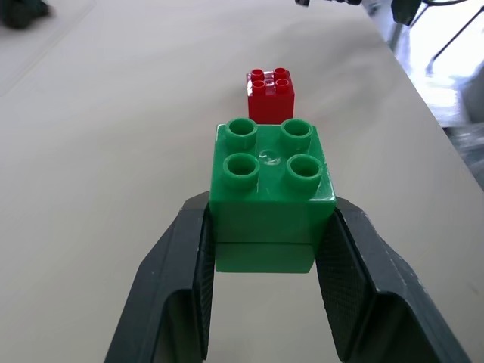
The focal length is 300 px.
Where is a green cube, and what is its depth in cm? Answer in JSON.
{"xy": [273, 197], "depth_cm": 7.4}
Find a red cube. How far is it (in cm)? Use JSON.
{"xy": [269, 88], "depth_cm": 21.7}
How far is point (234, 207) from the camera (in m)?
0.074
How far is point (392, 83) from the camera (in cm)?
26.1
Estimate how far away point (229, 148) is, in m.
0.087
